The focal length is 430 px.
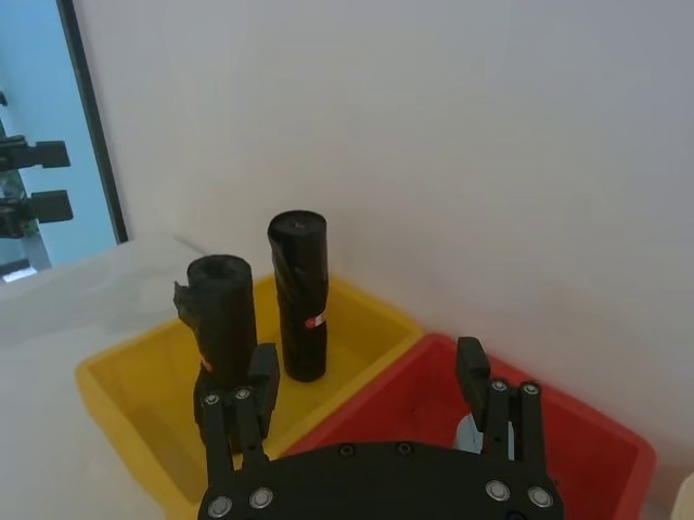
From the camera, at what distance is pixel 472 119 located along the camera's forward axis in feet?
1.00

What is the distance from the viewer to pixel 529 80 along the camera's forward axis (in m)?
0.27

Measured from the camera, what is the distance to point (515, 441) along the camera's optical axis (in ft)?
0.45

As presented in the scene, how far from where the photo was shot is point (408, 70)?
325 mm

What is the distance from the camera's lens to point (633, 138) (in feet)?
0.80

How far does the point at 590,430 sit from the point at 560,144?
0.20 metres

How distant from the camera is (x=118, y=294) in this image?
0.51m

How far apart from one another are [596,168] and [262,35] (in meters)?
0.32

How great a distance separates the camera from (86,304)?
495 millimetres

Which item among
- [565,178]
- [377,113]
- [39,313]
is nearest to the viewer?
[565,178]

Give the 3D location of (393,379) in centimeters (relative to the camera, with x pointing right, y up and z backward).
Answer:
(3.4, -9.2, -32.7)

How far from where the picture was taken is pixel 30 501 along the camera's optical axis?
0.30m

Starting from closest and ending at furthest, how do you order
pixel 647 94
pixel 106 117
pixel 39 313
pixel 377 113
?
pixel 647 94 → pixel 377 113 → pixel 39 313 → pixel 106 117

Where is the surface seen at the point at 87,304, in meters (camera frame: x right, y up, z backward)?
(-0.306, -0.053, -0.495)

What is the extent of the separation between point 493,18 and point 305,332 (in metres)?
0.28

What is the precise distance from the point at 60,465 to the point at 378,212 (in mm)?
328

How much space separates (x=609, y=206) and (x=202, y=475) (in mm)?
343

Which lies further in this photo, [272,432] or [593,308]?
[272,432]

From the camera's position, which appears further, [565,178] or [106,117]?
[106,117]

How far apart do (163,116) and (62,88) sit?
1.121 feet

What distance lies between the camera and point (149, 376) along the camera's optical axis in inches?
14.49

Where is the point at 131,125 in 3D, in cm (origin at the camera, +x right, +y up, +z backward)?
(-32.6, 20.3, -63.5)
